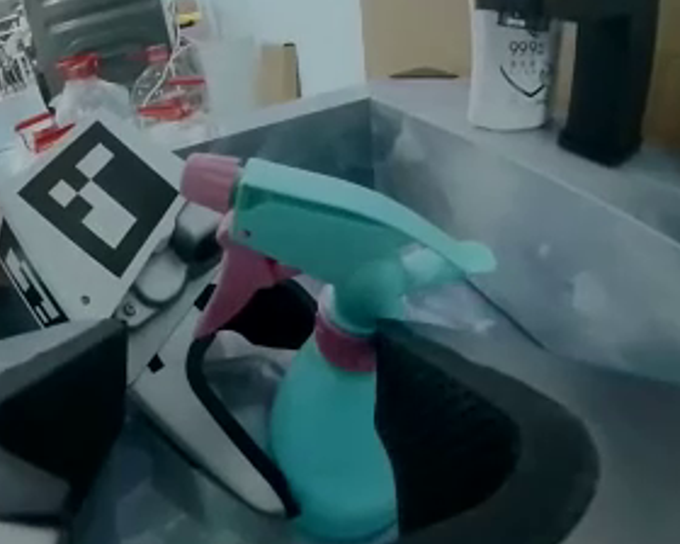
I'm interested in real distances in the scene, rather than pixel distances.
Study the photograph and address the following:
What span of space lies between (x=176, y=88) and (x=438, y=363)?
0.95 meters

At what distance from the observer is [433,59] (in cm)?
43.4

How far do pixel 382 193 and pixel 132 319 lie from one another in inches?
12.52

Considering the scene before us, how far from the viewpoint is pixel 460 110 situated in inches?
12.00

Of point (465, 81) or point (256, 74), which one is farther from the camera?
point (256, 74)

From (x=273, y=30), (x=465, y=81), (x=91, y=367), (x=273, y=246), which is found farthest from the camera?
(x=273, y=30)

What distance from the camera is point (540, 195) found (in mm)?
235

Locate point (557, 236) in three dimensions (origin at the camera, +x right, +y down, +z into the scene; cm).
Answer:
(14.2, -1.5, 23.7)

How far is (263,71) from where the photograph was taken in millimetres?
959

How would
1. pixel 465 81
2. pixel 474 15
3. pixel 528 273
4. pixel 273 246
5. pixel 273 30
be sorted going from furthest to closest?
1. pixel 273 30
2. pixel 465 81
3. pixel 528 273
4. pixel 474 15
5. pixel 273 246

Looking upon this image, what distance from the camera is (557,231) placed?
0.24 m

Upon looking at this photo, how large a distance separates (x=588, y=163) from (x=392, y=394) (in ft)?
0.72

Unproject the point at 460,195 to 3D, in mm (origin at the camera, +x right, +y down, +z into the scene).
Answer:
(101, -59, 305)

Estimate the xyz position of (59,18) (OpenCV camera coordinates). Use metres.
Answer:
(-0.857, -0.733, 0.724)

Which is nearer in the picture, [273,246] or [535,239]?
[273,246]

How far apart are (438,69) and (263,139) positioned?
0.27 m

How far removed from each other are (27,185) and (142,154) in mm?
53

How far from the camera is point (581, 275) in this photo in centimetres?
23.2

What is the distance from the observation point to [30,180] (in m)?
0.11

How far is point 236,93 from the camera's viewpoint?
99.2 centimetres

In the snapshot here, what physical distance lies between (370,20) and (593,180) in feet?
1.51

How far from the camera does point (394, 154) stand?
359 millimetres

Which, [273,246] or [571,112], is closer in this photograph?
[273,246]
